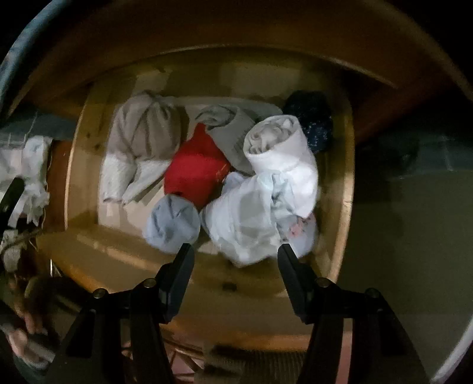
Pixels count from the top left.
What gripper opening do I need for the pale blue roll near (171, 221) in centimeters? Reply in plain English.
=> To grasp the pale blue roll near (171, 221), the gripper must open about 5.3 cm.
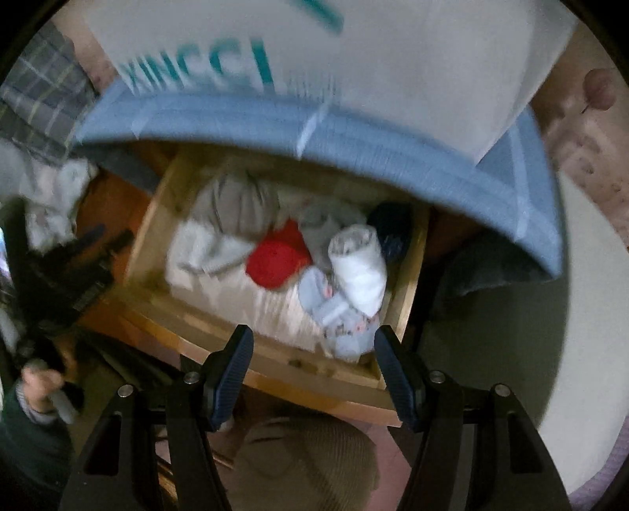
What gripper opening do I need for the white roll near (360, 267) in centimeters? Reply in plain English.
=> To grasp the white roll near (360, 267), the gripper must open about 6.3 cm.
